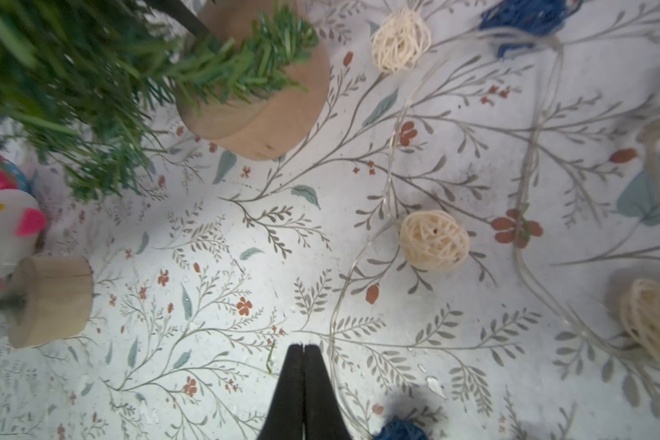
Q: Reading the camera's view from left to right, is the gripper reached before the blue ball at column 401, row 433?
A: yes
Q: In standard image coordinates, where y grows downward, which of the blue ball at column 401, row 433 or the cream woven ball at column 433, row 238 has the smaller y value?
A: the cream woven ball
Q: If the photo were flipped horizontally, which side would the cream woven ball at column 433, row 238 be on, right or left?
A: left
